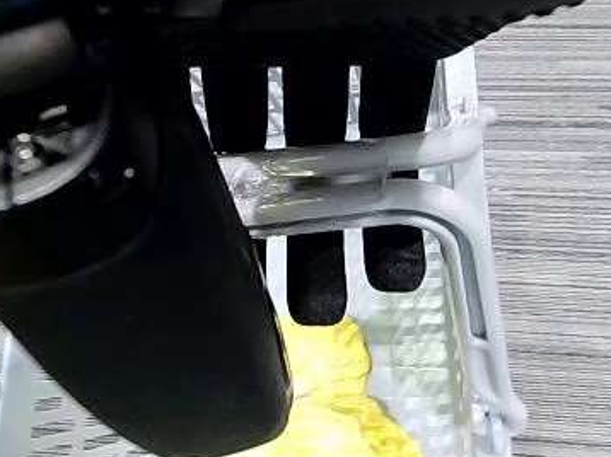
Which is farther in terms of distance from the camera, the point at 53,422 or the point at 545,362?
the point at 545,362

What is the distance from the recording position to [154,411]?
0.255ft

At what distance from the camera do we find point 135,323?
0.064 meters

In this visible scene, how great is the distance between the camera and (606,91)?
0.797 m

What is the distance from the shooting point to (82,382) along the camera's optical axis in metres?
0.069

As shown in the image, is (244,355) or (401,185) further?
(401,185)

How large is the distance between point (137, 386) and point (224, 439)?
28 millimetres

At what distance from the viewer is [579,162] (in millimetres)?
740

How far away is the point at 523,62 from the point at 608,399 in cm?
51.1

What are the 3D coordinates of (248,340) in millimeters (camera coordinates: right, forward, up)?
(-9, 79, -17)

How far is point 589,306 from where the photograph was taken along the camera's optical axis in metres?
0.642

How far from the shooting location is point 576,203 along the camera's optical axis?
27.95 inches

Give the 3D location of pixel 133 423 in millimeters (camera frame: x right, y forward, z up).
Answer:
(-27, 80, -31)

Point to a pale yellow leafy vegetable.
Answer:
(318, 454)

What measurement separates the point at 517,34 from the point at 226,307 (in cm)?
92.4

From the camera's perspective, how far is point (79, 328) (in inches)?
2.42

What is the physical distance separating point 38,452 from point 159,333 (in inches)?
11.51

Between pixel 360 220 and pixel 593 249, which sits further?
pixel 593 249
